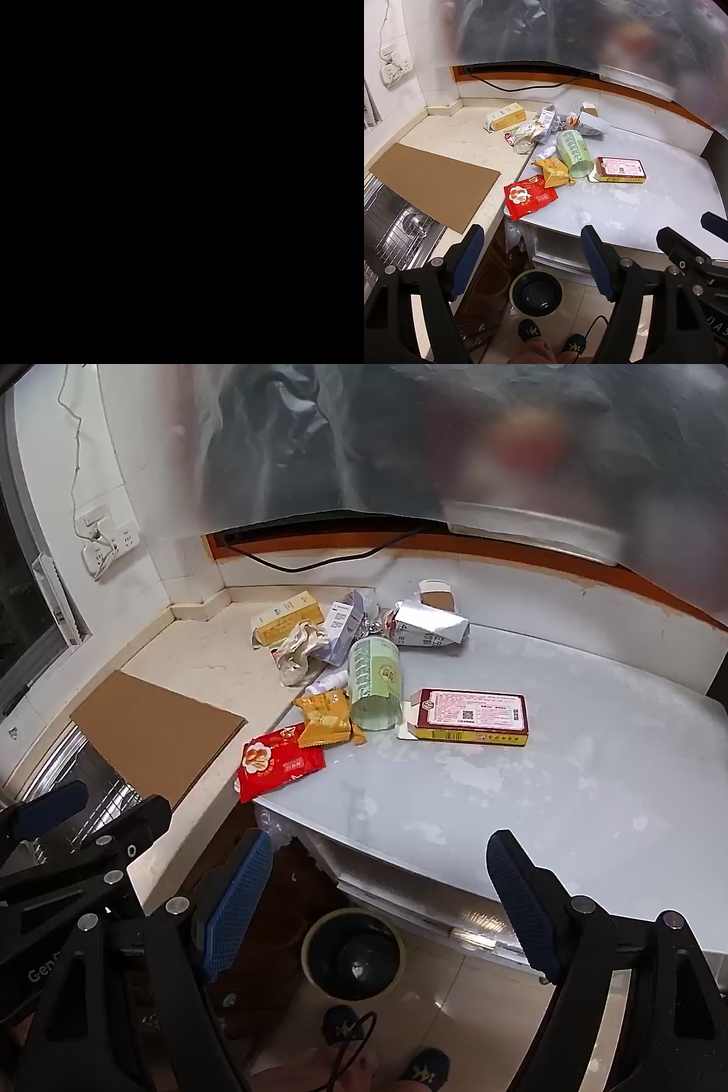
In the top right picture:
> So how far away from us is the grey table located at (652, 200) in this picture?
It's roughly 33.5 centimeters from the lens.
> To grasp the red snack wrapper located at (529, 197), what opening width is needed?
I'd put it at 8.9 centimeters.
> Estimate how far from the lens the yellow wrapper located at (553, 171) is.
About 36.3 centimeters from the camera.
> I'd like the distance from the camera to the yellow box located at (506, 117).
Roughly 51.3 centimeters.
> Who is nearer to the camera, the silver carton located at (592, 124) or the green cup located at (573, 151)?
the green cup
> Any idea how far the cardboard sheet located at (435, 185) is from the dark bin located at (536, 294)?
Roughly 75.1 centimeters.
